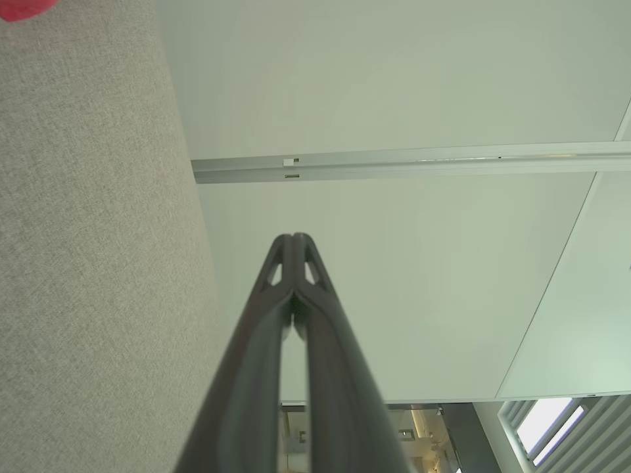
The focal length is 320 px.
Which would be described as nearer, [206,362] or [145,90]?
[145,90]

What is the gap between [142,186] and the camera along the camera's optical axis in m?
0.265

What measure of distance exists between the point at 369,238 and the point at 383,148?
24.0cm

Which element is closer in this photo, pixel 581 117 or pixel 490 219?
pixel 581 117

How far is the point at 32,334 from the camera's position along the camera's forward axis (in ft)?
0.511

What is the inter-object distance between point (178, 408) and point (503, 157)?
0.781 metres

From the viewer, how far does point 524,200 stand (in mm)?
800

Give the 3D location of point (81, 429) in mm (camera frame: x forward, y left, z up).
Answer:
(190, 151, -126)

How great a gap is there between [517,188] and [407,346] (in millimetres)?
586

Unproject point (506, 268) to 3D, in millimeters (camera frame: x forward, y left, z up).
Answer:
(913, -514, -85)

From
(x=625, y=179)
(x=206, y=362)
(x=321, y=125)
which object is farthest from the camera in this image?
(x=625, y=179)

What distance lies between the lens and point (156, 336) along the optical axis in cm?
28.6

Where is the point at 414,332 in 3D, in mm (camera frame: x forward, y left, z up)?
(1047, -309, -299)

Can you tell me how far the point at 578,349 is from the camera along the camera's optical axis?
43.84 inches

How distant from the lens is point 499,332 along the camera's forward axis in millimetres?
1054

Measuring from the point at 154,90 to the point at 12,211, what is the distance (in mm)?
199

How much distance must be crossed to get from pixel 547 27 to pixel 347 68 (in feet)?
1.211

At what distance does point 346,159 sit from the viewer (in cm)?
72.9

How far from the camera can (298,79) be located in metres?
0.638

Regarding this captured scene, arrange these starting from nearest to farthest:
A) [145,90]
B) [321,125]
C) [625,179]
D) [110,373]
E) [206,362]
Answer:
1. [110,373]
2. [145,90]
3. [206,362]
4. [321,125]
5. [625,179]

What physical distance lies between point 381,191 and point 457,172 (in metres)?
0.168

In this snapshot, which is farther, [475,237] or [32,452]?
[475,237]

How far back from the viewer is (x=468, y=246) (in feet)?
2.852
